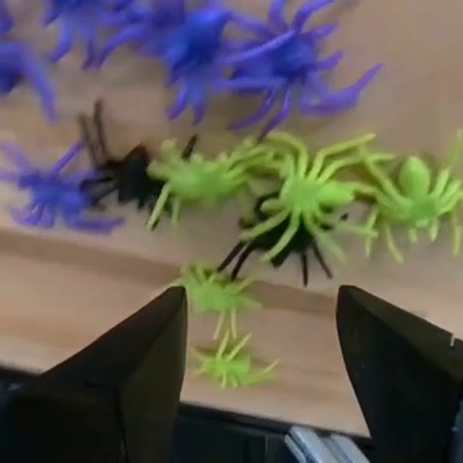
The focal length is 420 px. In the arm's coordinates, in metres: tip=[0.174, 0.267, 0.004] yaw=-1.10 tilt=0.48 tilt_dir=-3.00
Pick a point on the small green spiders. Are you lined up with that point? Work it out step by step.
Small green spiders: pixel (219, 295)
Going straight down, the gripper lands at: (273, 273)
Offset right in the image: about -0.014 m
Offset up in the image: about -0.011 m
Image right, in the arm's axes = (cos(yaw), sin(yaw)) = (cos(-1.10), sin(-1.10)) = (0.454, -0.891)
Image up, in the arm's axes = (-sin(yaw), cos(yaw)) = (0.891, 0.454)
Move = offset right * image right + offset up * image up = -0.014 * (0.454, -0.891) + (-0.011) * (0.891, 0.454) = (-0.016, 0.007) m
New position = tip + move = (0.174, 0.267) + (-0.016, 0.007) = (0.158, 0.274) m
Distance to move = sqrt((-0.016)^2 + 0.007^2) = 0.017 m
Lined up (within 0.02 m)? 0.017 < 0.02, so yes
